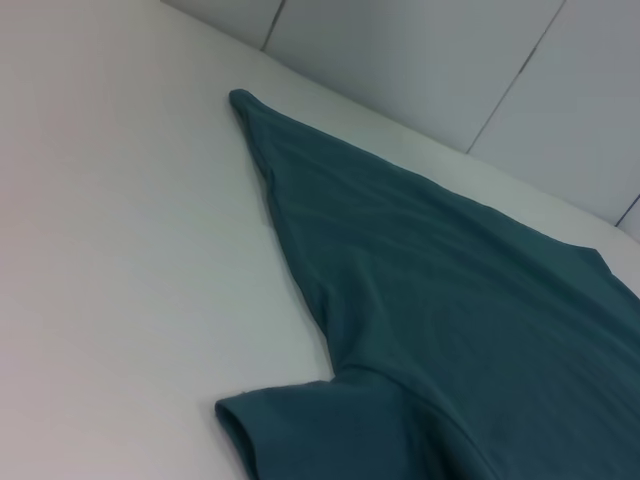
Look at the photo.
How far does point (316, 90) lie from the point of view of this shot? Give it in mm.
roughly 912 millimeters
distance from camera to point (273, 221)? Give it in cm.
roughly 42.1 centimeters
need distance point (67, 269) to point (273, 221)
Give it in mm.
roughly 174 millimeters
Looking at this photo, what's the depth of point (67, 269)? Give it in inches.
roughly 10.6 inches
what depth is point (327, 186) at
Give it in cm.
roughly 54.2 centimeters
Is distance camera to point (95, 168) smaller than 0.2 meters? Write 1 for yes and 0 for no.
0
